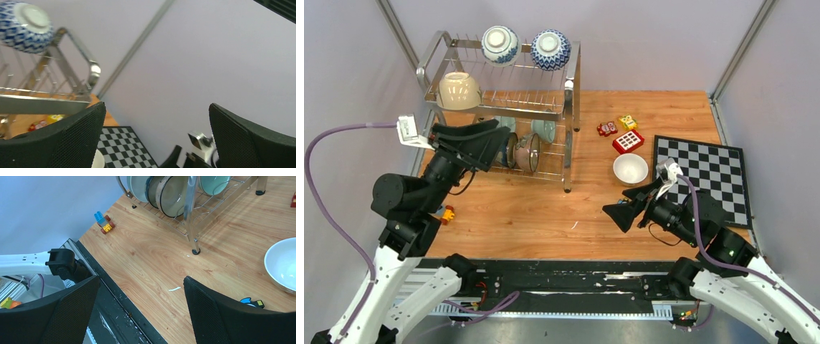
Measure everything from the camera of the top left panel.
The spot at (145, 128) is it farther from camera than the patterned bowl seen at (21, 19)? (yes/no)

yes

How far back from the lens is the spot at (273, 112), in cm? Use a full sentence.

The spot at (273, 112) is at a depth of 70.4 centimetres.

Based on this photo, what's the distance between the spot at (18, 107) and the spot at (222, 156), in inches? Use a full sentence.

The actual distance between the spot at (18, 107) and the spot at (222, 156) is close to 9.9 inches.

